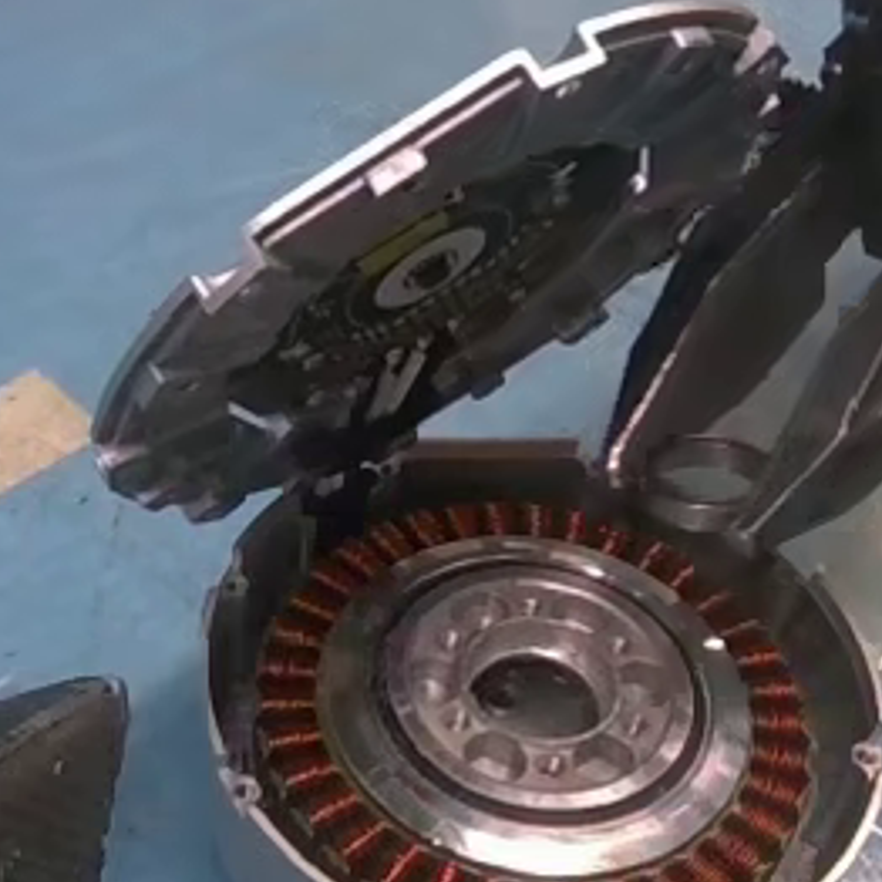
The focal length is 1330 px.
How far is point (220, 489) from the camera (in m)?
0.171
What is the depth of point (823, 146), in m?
0.198
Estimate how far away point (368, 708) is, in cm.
17.0
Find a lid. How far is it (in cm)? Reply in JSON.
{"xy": [472, 240], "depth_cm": 14.7}
